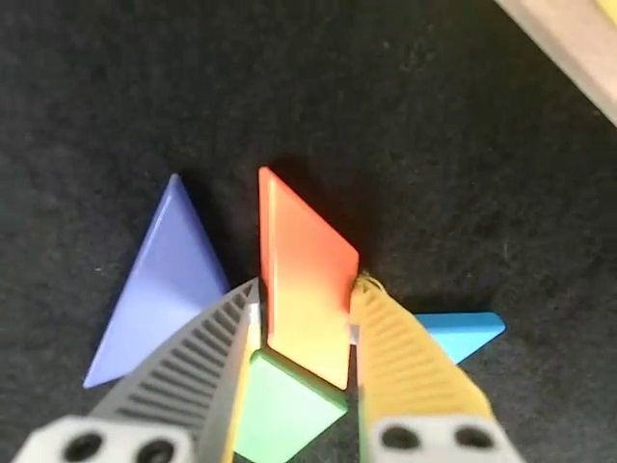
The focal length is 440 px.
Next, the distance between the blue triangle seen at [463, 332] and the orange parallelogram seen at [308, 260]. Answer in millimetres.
approximately 50 millimetres
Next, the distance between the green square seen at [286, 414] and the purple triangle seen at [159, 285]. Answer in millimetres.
approximately 55 millimetres
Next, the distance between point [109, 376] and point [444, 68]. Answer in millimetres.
approximately 118 millimetres
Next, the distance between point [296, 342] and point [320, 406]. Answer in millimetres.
approximately 23 millimetres
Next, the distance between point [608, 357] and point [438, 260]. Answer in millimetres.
approximately 74 millimetres
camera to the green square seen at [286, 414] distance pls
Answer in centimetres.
approximately 13.0 centimetres
